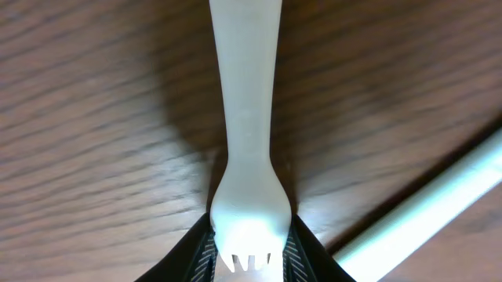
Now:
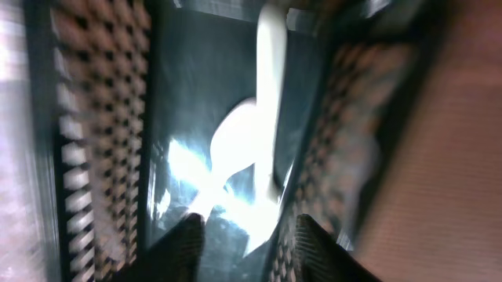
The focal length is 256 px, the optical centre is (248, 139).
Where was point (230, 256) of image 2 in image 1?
out of view
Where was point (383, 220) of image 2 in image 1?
out of view
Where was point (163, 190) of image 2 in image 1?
out of view
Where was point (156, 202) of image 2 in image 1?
out of view
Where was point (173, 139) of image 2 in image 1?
out of view
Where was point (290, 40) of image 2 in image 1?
out of view
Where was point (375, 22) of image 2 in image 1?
out of view
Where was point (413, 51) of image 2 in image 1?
out of view
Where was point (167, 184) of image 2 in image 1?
out of view
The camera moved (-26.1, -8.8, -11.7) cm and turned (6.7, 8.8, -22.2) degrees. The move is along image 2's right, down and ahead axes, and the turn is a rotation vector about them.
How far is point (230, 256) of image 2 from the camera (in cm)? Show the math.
In image 1: out of view, so can't triangulate
Depth by eye ≈ 20.6 cm
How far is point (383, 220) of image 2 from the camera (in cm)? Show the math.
In image 1: out of view, so can't triangulate
Depth by eye ≈ 19.2 cm
